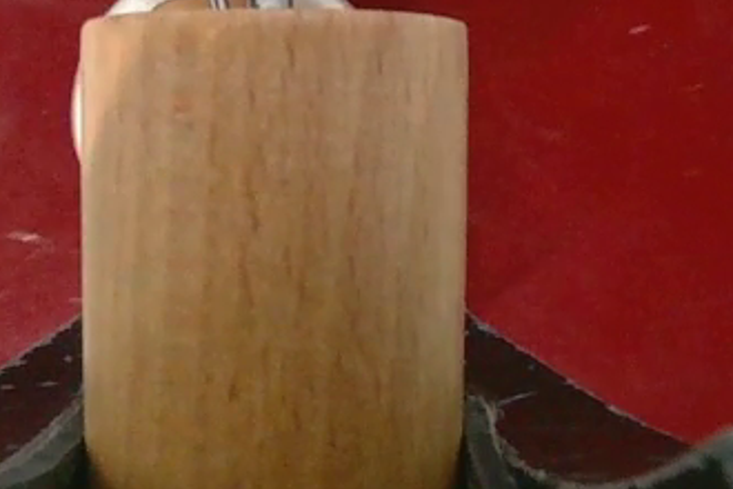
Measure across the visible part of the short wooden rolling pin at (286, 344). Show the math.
Physical size ≈ 3.2 cm
Opposite edges: (85, 344), (460, 344)
Size in the image = 460 - 85 = 375 px
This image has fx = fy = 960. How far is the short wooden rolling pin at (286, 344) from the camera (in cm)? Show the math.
Distance from the camera = focal length · physical size / size in the image = 960 · 3.2 / 375 = 8.2 cm
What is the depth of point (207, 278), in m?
0.08
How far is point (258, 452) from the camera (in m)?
0.08
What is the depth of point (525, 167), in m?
0.22
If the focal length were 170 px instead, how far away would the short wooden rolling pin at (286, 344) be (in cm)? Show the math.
Distance from the camera = focal length · physical size / size in the image = 170 · 3.2 / 375 = 1.5 cm
